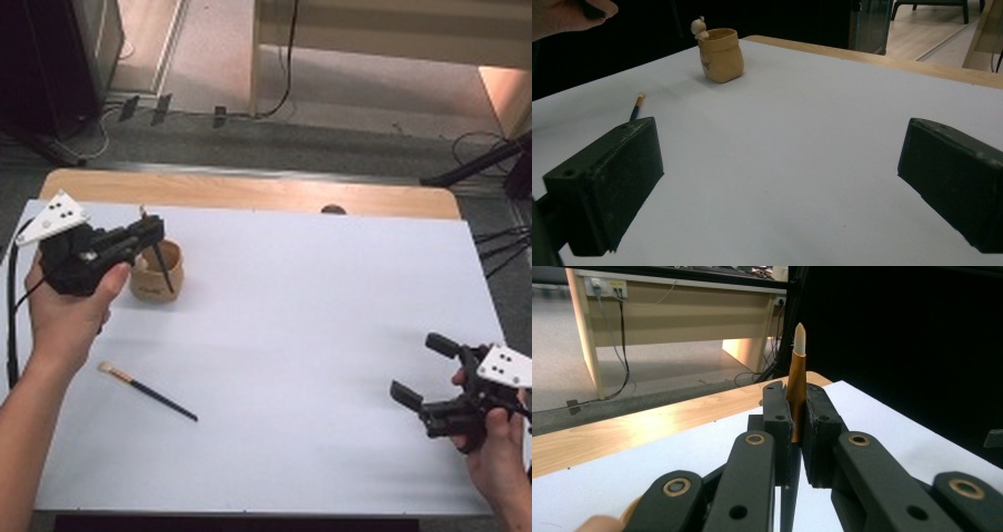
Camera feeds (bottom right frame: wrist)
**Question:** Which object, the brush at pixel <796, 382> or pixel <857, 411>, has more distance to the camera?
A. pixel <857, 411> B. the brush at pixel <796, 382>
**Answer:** A

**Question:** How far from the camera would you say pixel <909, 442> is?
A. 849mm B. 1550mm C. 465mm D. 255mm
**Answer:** C

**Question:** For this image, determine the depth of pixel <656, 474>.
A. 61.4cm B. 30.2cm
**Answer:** B

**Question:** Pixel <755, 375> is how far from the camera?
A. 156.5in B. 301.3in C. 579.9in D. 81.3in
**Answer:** D

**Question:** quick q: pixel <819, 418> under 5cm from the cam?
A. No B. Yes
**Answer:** A

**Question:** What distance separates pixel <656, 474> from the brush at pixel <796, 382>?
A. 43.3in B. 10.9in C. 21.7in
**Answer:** B

